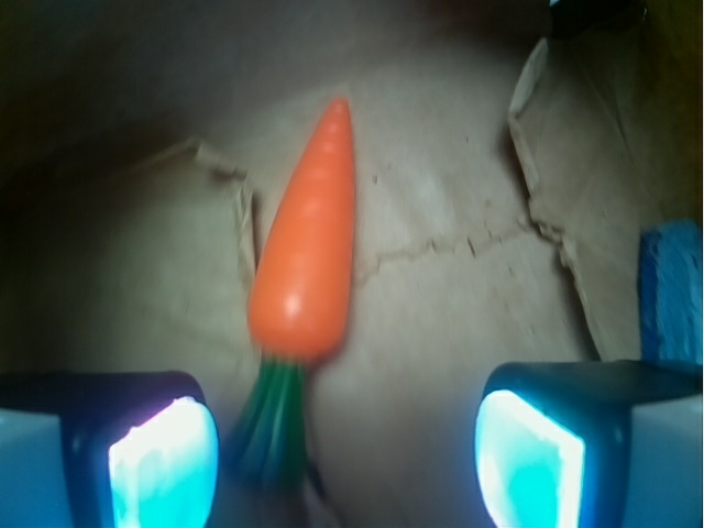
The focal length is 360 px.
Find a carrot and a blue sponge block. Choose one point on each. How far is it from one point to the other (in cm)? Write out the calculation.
Carrot: at (299, 299), depth: about 10.0 cm
Blue sponge block: at (671, 248), depth: about 11.4 cm
Gap across the image: about 12.6 cm
Depth gap = 11.4 - 10.0 = 1.4 cm
Straight-line distance = sqrt(gap across the image^2 + depth gap^2) = sqrt(12.6^2 + 1.4^2) = 12.7 cm
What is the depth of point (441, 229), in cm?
13.0
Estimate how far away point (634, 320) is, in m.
0.12
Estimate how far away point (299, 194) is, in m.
0.11
